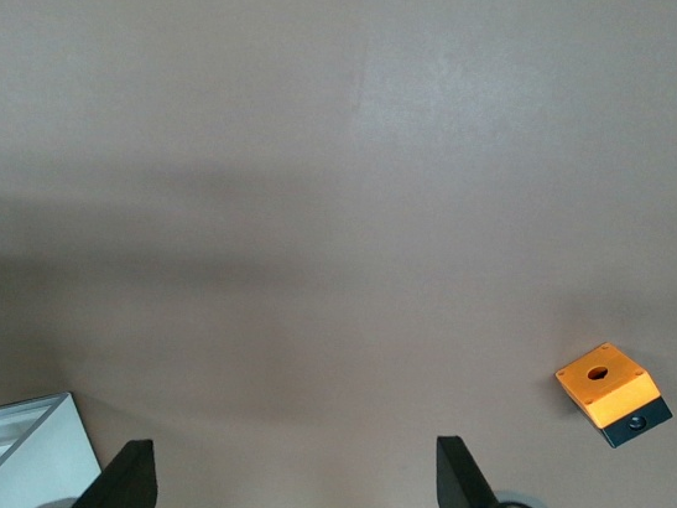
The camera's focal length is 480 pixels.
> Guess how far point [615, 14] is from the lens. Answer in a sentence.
Point [615, 14] lies at roughly 47.9 cm from the camera.
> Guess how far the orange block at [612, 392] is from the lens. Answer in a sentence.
The orange block at [612, 392] lies at roughly 49.7 cm from the camera.
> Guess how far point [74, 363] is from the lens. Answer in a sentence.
Point [74, 363] lies at roughly 55.9 cm from the camera.
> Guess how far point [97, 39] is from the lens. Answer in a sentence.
Point [97, 39] lies at roughly 47.5 cm from the camera.
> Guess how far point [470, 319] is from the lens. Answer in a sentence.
Point [470, 319] lies at roughly 55.4 cm from the camera.
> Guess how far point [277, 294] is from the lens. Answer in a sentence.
Point [277, 294] lies at roughly 54.3 cm from the camera.
